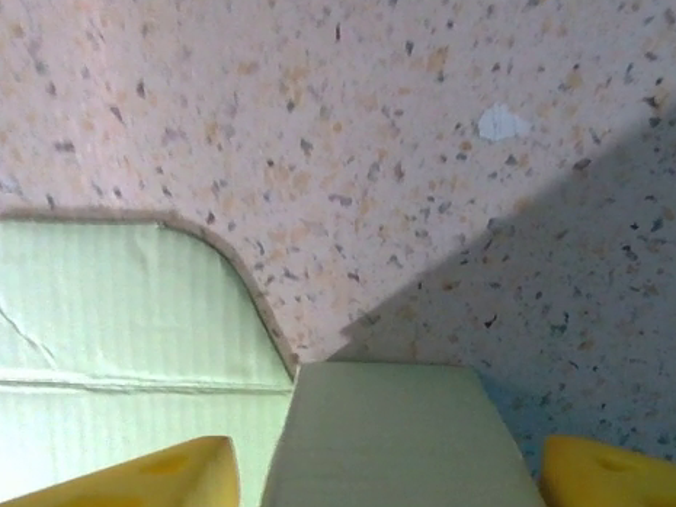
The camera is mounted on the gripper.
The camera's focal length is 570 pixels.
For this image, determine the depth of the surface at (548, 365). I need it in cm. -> 12.6 cm
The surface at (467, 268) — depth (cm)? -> 12.4 cm
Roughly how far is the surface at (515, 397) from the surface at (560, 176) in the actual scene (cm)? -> 5.1 cm
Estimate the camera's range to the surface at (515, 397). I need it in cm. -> 12.8 cm
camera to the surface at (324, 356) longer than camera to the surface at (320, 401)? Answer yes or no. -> Yes
